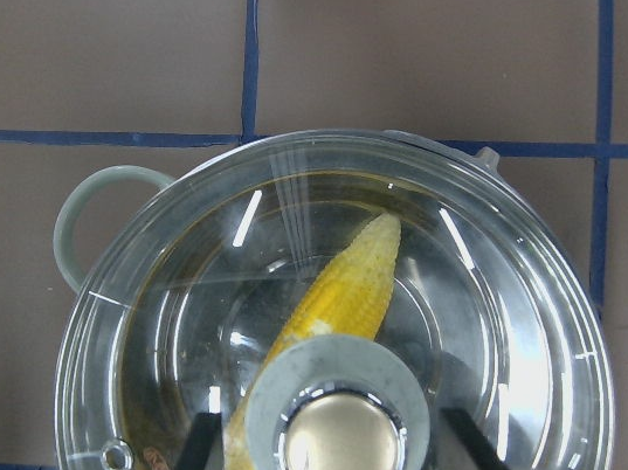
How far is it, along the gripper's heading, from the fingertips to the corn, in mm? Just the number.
124
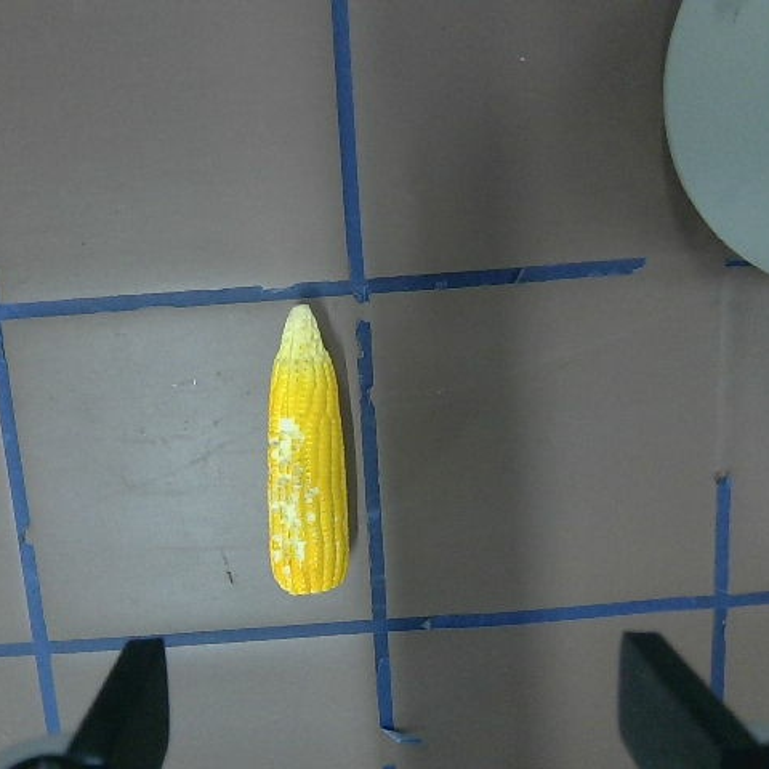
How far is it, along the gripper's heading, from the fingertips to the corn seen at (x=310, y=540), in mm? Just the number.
307
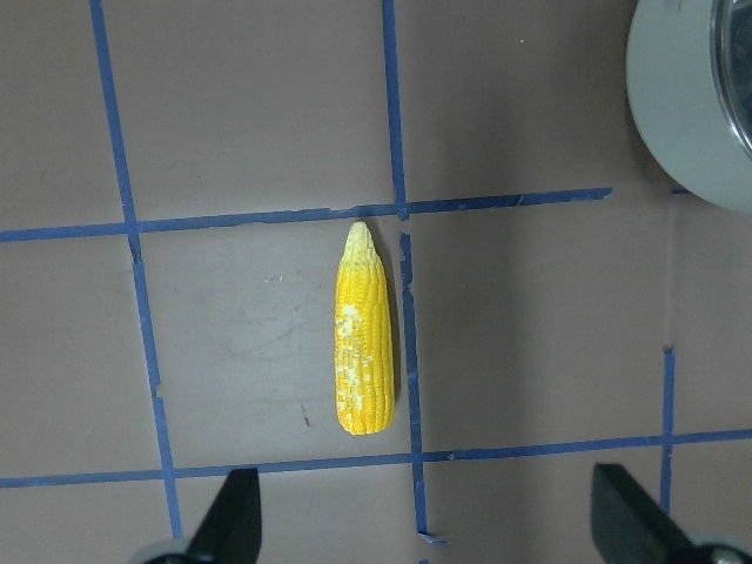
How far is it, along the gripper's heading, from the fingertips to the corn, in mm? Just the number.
304
